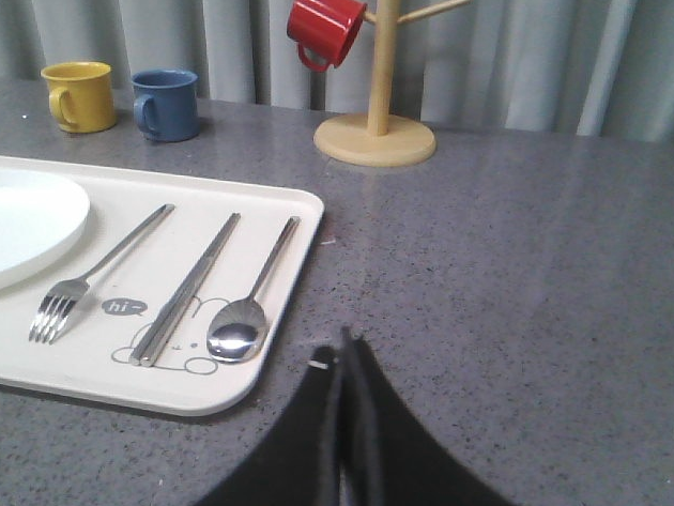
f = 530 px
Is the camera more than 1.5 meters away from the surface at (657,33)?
no
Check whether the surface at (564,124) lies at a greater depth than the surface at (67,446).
yes
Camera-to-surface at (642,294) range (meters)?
0.409
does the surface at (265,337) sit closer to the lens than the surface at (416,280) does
yes
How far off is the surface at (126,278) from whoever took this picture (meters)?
0.398
